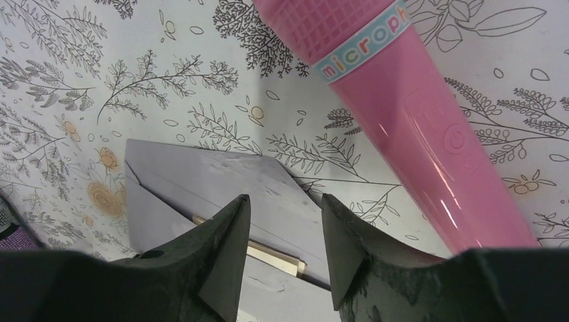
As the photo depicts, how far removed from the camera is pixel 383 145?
11.0cm

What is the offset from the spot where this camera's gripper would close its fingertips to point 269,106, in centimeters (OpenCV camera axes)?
(-0.9, -4.9, 0.6)

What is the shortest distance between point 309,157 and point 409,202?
5.8 cm

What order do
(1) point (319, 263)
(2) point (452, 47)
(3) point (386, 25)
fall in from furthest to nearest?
(1) point (319, 263)
(2) point (452, 47)
(3) point (386, 25)

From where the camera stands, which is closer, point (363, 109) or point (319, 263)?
point (363, 109)

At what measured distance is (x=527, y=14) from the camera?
10.1 centimetres

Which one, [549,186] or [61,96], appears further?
[61,96]

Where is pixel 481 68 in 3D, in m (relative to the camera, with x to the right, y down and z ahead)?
(0.076, -0.038, 0.113)

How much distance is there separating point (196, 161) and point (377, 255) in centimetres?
15.1

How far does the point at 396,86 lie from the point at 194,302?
8.5cm

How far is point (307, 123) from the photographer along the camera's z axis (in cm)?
15.2

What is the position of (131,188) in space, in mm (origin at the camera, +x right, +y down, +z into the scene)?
(-128, 20, 237)

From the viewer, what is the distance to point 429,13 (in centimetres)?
11.1

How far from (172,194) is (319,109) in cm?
13.9

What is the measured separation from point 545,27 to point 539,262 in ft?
0.36

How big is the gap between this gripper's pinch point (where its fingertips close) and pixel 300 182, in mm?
25

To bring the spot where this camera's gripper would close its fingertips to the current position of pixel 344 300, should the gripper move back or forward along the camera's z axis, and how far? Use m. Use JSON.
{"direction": "back", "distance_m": 0.057}

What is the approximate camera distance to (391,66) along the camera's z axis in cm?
9.2

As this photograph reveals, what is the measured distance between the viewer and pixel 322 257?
0.20 metres

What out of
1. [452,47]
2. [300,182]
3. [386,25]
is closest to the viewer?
[386,25]

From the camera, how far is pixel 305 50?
96 mm

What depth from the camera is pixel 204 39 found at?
150mm

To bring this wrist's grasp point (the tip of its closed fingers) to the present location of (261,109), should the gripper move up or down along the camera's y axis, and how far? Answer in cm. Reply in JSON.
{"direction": "up", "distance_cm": 4.8}

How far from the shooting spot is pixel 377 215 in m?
0.16

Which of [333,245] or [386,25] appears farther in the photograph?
[333,245]

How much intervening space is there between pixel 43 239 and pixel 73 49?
0.29 m

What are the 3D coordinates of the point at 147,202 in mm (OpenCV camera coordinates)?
(-116, 31, 239)
